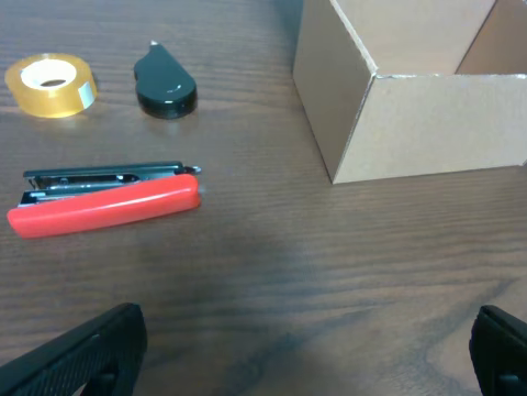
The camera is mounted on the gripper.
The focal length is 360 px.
(1) Would moving the gripper to the right take it away from the stapler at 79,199? (Y/N)
Solution: Y
(2) Does the box at 443,83 appear to the left of the jaws? (Y/N)
Solution: N
(3) Moving 20 in along the pointing direction, do the gripper's fingertips undershoot the tape roll? (Y/N)
Solution: N
(4) I need the box at 443,83 at the tape roll. Do I move it left or right in the picture?
Solution: Left
